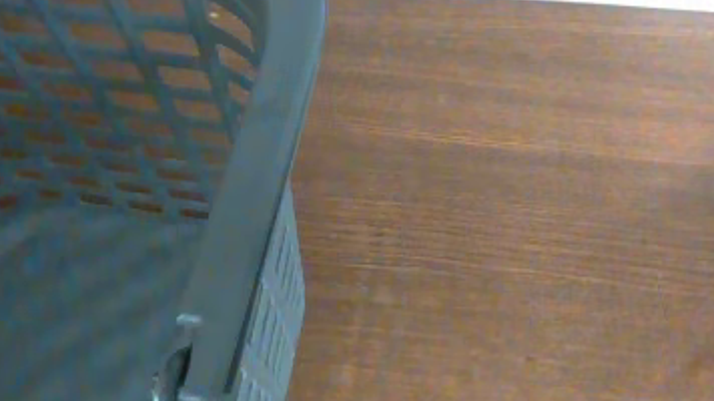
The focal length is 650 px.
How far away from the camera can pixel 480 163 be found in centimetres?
49.2

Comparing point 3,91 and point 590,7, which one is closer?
point 3,91

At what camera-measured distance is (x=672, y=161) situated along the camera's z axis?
47.8 cm

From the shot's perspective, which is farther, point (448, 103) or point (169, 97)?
point (448, 103)

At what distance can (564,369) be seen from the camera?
41.7 centimetres

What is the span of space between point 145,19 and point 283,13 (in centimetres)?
10.1

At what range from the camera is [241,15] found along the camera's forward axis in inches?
9.02

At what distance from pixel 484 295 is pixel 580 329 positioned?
0.226 feet

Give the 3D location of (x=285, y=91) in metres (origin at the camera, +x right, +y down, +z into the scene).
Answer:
(-0.020, -0.030, 0.187)

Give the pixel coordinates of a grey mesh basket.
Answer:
(261, 173)

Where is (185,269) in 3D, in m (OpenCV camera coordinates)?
(-0.119, 0.049, 0.463)

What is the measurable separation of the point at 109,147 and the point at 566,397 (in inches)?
12.75

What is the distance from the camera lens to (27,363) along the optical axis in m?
0.441

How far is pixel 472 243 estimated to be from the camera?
464 mm

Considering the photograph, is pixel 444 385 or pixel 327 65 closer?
pixel 444 385

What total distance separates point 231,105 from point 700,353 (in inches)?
13.30

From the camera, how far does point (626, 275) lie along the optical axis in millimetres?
442

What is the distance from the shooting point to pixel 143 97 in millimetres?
359
